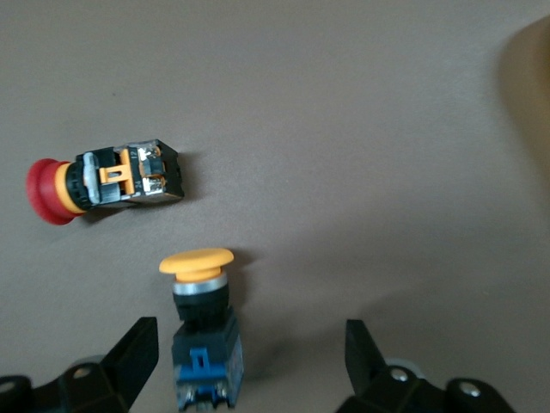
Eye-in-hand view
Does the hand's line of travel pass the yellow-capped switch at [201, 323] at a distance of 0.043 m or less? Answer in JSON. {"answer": true}
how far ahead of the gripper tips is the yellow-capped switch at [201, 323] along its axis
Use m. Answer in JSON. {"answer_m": 0.008}
